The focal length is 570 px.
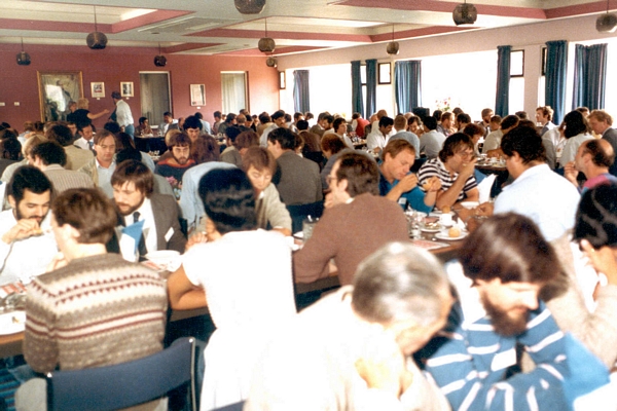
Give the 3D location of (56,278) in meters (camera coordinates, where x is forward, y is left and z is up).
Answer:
(1.73, 0.76, -0.22)

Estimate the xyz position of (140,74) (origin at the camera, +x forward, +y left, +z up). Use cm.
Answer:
(1574, 463, 361)

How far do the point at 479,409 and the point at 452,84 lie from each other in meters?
13.5

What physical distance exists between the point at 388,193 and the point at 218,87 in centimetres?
1408

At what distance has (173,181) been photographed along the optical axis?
4953 millimetres

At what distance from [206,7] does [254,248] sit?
727 centimetres

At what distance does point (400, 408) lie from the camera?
3.99 ft

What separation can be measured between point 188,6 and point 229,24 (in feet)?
6.45

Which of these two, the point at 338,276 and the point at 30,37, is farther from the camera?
the point at 30,37

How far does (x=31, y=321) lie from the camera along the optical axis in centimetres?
178

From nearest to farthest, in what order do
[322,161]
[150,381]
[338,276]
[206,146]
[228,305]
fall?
[150,381] → [228,305] → [338,276] → [206,146] → [322,161]

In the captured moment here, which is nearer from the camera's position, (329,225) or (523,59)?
(329,225)

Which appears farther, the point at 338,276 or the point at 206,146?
the point at 206,146

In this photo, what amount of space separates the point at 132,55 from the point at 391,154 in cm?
1290

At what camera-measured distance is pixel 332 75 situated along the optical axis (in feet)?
58.0

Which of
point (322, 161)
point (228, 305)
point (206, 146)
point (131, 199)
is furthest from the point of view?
point (322, 161)

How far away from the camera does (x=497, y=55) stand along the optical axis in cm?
1228

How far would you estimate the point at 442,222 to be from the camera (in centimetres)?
365

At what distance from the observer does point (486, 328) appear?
1.71 metres

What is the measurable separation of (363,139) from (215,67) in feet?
24.6

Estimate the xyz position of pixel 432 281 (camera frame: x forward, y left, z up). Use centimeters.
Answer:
(122, -27, -16)

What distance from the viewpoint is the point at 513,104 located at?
39.8ft

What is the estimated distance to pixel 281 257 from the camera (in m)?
2.16
